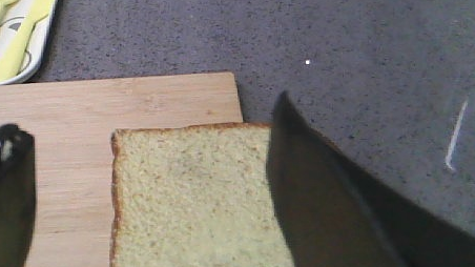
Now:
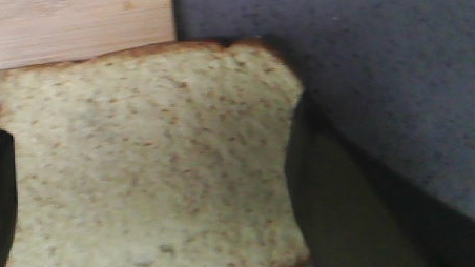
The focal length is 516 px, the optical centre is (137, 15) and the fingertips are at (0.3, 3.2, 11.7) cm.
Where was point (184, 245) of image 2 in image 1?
[259, 250]
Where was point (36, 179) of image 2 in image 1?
[141, 196]
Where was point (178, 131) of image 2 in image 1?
[250, 175]
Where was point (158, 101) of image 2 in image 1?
[234, 155]
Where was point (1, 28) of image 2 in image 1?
[118, 120]
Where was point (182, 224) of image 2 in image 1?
[256, 235]
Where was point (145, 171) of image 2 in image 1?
[226, 198]
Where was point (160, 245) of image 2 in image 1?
[239, 248]
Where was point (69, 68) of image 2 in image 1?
[169, 132]
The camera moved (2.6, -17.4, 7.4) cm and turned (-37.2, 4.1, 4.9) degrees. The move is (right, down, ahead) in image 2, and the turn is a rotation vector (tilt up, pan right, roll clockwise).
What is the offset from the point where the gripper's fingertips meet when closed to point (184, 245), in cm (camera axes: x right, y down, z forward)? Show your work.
In image 1: (259, 250)
Lens distortion: small
Without the rotation = (259, 250) rotated by (37.2, -4.1, -4.9) degrees = (217, -111)
Disparity in y = -111 - 245 = -356 px
Pixels from centre = -111 - 15 = -126 px
Depth = (focal length * move down - pixels from centre * move ahead) / disparity = (516 * (-17.4) - (-126) * 7.4) / (-356) = (-8978.4 - (-932.4)) / (-356) = -8046 / (-356) = 22.6 cm
Right of the camera = (x - centre x) * depth / focal length = (184 - 137) * 22.6 / 516 = 2.1 cm
Down from the camera = (y - centre y) * depth / focal length = (245 - 15) * 22.6 / 516 = 10.1 cm
Offset = (right, down, depth) - fingertips = (2.1, 10.1, 22.6) - (0.3, 3.2, 11.7) = (1.8, 6.9, 10.9) cm
Would closing now pinch that exact spot? no
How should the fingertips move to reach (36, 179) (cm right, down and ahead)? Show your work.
In image 1: (141, 196)
Lens distortion: small
Without the rotation = (141, 196) rotated by (37.2, -4.1, -4.9) degrees = (103, -150)
Disparity in y = -150 - 179 = -329 px
Pixels from centre = -150 - 15 = -165 px
Depth = (focal length * move down - pixels from centre * move ahead) / disparity = (516 * (-17.4) - (-165) * 7.4) / (-329) = (-8978.4 - (-1221)) / (-329) = -7757.4 / (-329) = 23.6 cm
Right of the camera = (x - centre x) * depth / focal length = (36 - 137) * 23.6 / 516 = -4.6 cm
Down from the camera = (y - centre y) * depth / focal length = (179 - 15) * 23.6 / 516 = 7.5 cm
Offset = (right, down, depth) - fingertips = (-4.6, 7.5, 23.6) - (0.3, 3.2, 11.7) = (-4.9, 4.3, 11.9) cm
Would closing now pinch that exact spot? no
